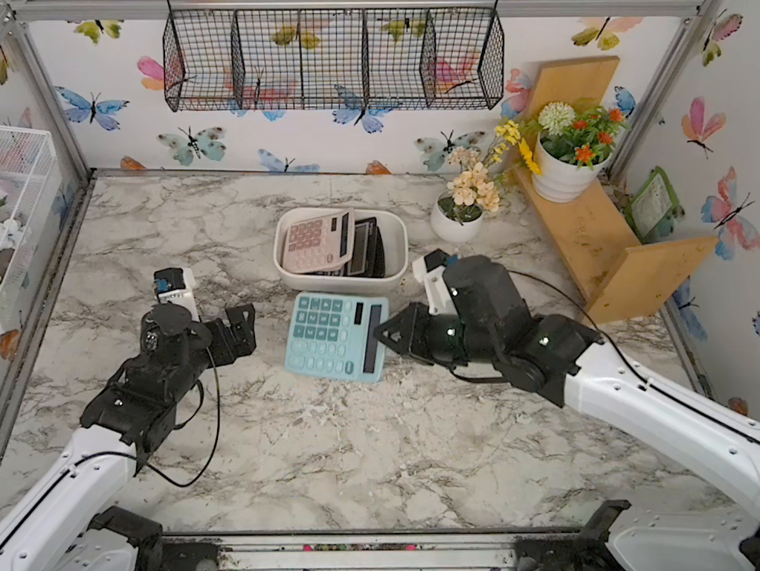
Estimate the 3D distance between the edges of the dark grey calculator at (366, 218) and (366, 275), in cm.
11.6
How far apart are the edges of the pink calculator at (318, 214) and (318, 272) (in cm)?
11.9
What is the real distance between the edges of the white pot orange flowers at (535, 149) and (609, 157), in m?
0.124
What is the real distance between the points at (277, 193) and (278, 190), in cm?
0.6
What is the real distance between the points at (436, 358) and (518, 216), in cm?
56.8
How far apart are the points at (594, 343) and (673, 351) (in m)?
0.542
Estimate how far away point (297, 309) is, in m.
0.832
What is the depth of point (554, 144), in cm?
102.2
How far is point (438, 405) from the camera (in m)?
0.907
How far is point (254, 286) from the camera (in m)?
1.052
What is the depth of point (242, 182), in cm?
123.4
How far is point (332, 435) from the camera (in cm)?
87.5
